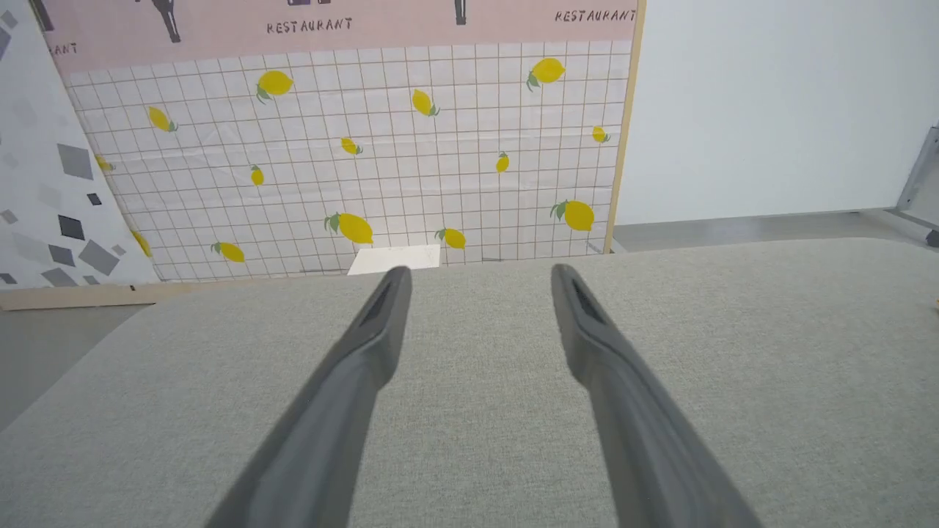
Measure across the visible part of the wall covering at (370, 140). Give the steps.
Real size ~ 122.5 cm
Endpoints: (89, 140), (618, 140)
Apparent size = 618 - 89 = 529 px
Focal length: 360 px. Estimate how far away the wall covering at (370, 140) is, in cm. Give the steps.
Depth = focal length * real size / apparent size = 360 * 122.5 / 529 = 83.4 cm
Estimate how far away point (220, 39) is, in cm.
69.4
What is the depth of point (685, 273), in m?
0.406
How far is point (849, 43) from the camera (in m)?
0.938
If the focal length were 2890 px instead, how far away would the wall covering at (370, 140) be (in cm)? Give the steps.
Depth = focal length * real size / apparent size = 2890 * 122.5 / 529 = 669.2 cm
